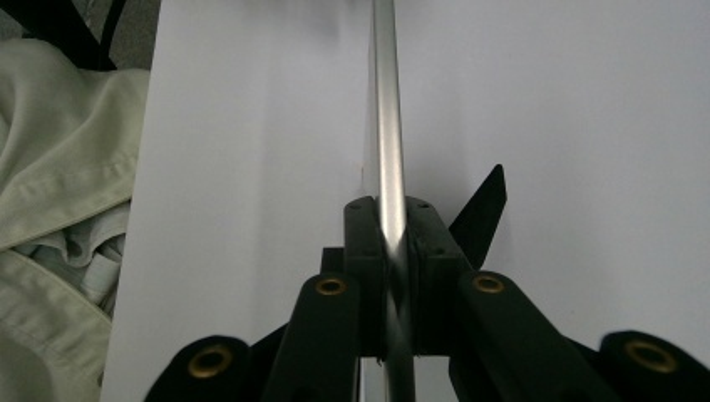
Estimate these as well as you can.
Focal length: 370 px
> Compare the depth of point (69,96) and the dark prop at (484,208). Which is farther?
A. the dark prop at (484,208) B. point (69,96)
B
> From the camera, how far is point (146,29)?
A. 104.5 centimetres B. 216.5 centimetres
A
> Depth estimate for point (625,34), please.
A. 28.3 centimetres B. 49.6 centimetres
A
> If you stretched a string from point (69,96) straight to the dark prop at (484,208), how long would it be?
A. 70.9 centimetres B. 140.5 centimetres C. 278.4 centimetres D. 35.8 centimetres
D
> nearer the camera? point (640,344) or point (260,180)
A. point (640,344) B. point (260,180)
A
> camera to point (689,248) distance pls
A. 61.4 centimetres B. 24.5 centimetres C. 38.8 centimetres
B
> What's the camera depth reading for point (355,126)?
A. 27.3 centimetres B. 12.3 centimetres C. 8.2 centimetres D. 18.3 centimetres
A
